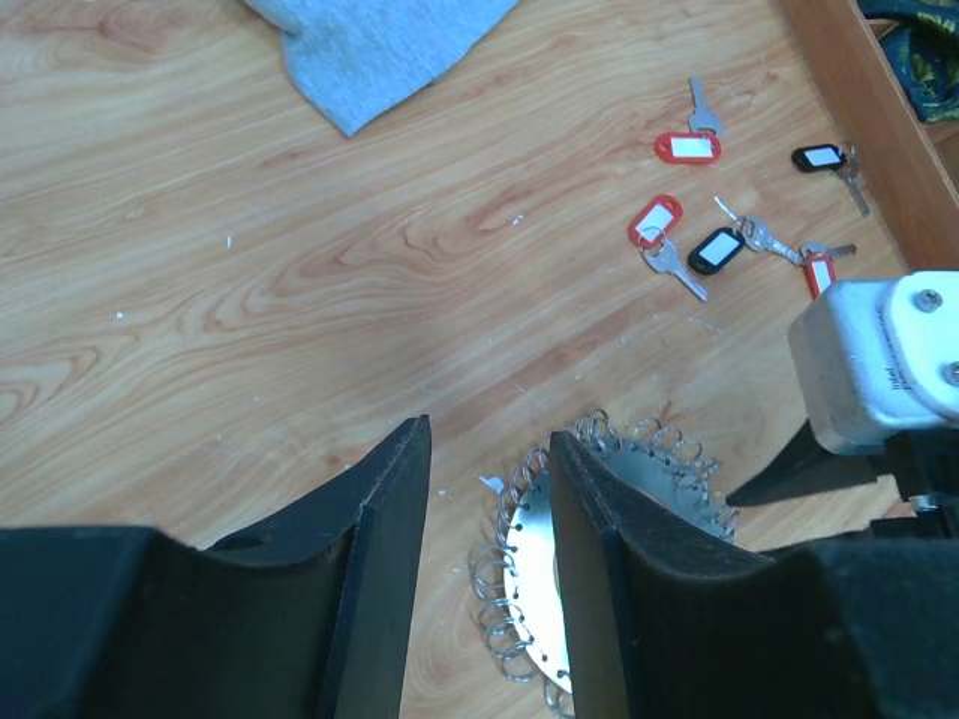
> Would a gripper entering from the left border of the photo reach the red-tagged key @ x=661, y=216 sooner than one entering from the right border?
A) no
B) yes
A)
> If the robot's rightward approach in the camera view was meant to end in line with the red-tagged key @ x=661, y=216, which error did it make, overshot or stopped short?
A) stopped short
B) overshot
A)
